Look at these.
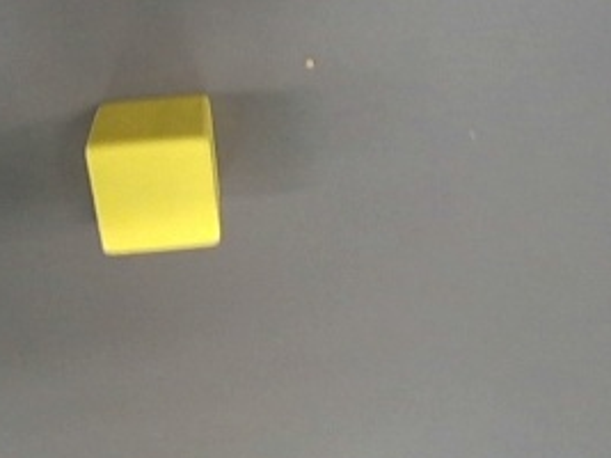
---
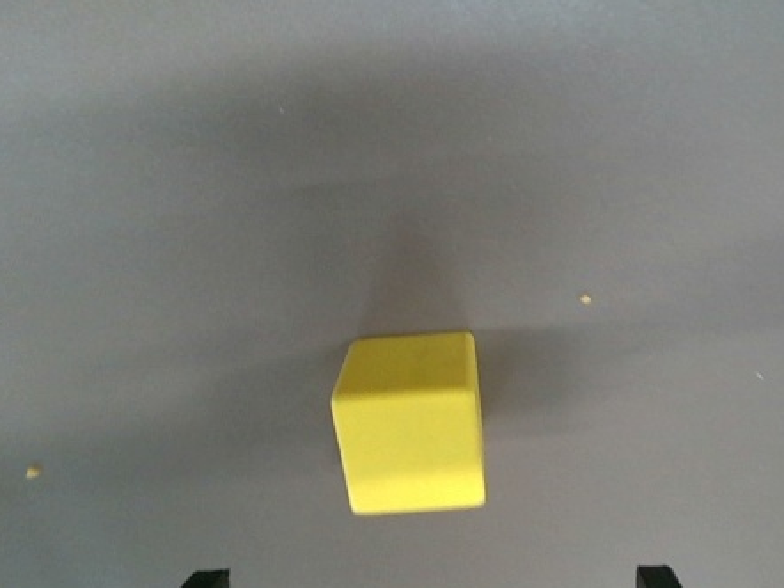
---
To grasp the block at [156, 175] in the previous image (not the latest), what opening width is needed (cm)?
I'd put it at 5.3 centimeters.
